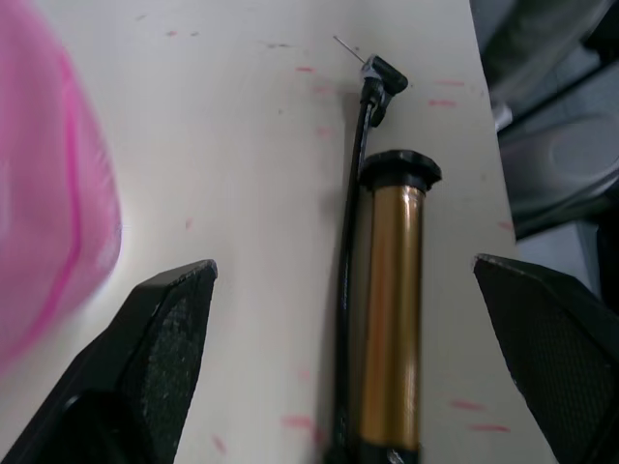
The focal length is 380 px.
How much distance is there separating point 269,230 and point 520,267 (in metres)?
0.158

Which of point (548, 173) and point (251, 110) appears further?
point (548, 173)

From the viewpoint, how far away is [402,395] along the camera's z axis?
0.563 ft

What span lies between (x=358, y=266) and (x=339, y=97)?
123mm

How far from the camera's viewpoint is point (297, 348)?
0.202 meters

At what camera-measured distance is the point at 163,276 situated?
0.268ft

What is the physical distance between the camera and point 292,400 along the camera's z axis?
19.3cm

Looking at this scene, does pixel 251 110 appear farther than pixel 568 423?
Yes

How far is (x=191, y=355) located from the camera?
8.1 cm

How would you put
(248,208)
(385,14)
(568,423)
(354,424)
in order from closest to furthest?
(568,423)
(354,424)
(248,208)
(385,14)

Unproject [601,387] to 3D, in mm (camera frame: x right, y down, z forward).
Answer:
(46, 24, 58)

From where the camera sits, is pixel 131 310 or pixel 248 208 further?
pixel 248 208

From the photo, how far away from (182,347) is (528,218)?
1.326ft

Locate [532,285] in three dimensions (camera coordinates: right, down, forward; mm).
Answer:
(45, 11, 76)

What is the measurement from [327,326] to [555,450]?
0.473ft

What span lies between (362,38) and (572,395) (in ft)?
0.924

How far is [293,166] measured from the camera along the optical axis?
240 mm

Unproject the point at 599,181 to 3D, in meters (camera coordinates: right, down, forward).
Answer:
(0.256, -0.043, 0.329)

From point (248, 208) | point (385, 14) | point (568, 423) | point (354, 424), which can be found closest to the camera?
point (568, 423)

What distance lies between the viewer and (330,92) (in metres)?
0.264

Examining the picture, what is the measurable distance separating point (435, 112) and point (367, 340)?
170 millimetres

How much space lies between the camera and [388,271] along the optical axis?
193 millimetres

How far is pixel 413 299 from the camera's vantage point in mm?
189
